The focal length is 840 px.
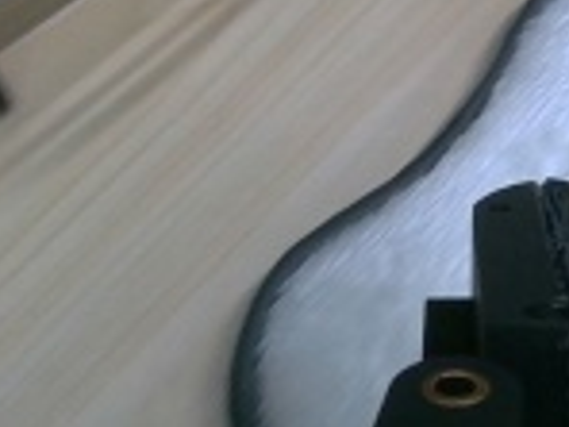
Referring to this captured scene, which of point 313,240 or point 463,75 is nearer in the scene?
point 313,240

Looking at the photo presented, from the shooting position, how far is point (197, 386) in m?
0.172

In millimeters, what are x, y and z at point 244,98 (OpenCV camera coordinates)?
(-9, -28, 205)

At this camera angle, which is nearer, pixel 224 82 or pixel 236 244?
pixel 236 244

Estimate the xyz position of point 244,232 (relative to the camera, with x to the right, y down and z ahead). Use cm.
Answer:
(-0.8, 0.4, 18.7)

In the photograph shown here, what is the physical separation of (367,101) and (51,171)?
72mm

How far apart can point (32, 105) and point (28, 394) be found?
0.224 feet

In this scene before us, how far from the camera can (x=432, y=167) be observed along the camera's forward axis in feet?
0.578

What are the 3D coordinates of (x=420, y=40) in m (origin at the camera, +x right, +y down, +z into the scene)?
(0.035, -0.045, 0.212)

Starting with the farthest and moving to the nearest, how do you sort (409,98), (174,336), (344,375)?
(409,98) > (174,336) > (344,375)

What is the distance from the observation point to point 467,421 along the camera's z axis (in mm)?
66

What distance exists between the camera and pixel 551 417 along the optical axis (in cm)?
7.6

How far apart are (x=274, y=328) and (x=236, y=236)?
3.0 centimetres

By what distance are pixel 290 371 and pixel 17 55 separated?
107 millimetres

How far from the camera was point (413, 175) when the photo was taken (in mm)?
177

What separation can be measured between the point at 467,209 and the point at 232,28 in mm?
82

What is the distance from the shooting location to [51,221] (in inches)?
7.53

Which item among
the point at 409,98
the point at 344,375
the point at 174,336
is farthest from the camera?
the point at 409,98

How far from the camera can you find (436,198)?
17.1cm

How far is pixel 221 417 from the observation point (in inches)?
6.61

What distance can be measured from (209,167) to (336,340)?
0.057 metres

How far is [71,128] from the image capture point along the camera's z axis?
0.666 feet

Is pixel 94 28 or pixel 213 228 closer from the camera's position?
pixel 213 228
